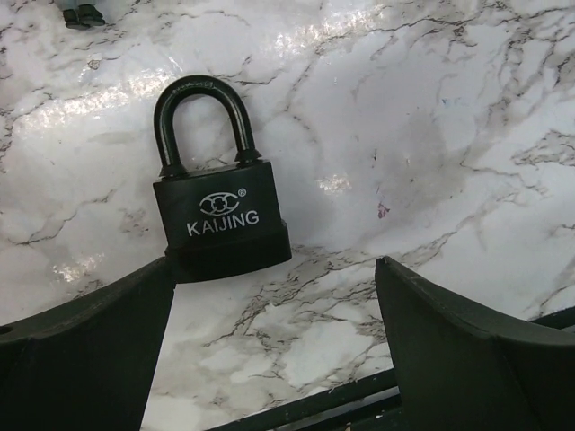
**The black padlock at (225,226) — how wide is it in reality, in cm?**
5.2 centimeters

